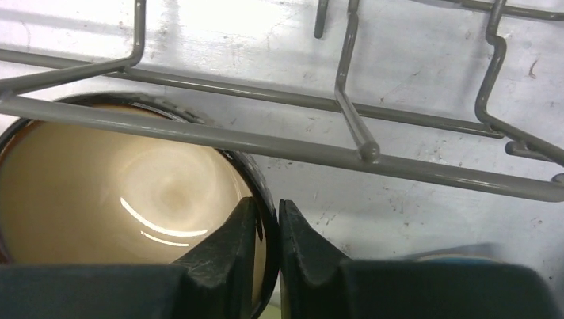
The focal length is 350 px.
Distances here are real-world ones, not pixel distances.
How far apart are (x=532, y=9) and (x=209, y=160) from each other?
0.152 meters

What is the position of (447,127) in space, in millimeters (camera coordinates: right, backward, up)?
(78, -164, 15)

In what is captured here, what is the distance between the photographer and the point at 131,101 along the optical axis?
111 mm

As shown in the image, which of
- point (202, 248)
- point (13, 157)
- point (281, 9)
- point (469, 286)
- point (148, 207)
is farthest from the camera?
point (148, 207)

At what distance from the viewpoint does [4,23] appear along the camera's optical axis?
0.513 ft

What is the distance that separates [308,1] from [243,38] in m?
0.032

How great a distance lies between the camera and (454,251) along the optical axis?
0.612ft

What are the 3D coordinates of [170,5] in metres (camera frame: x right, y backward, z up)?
(-0.049, -0.150, 0.068)

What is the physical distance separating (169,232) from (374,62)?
12.8 cm

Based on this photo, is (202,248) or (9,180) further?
(9,180)

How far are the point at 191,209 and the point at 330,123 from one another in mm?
81

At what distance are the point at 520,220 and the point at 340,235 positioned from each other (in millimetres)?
93

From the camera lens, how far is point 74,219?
15.1 centimetres

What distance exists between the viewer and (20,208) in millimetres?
134

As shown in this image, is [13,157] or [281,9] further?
[281,9]

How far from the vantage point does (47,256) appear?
0.471 feet

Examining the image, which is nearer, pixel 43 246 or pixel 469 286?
pixel 469 286

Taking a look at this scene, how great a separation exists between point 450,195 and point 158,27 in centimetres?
16.3

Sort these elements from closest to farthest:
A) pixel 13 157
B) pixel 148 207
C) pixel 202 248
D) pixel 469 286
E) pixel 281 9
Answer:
1. pixel 469 286
2. pixel 202 248
3. pixel 13 157
4. pixel 281 9
5. pixel 148 207

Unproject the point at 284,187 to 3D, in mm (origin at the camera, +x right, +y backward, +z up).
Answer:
(1, -179, -15)

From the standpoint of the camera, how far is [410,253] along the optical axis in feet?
0.618

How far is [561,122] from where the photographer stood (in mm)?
160

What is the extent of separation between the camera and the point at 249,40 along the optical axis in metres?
0.154
